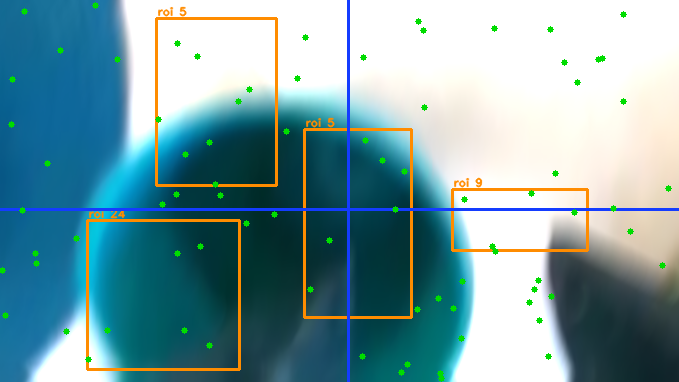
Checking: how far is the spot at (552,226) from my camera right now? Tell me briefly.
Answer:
Roughly 20.4 centimetres from the viewpoint.
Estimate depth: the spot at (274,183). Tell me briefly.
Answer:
The spot at (274,183) sits about 19.5 centimetres away.
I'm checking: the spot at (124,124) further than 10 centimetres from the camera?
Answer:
Yes
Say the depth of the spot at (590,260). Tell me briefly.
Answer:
Its depth is about 9.0 centimetres.
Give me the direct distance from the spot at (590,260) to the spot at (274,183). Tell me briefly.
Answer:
Just about 12.3 centimetres.
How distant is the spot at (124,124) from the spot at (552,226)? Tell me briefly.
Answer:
Approximately 16.4 centimetres.
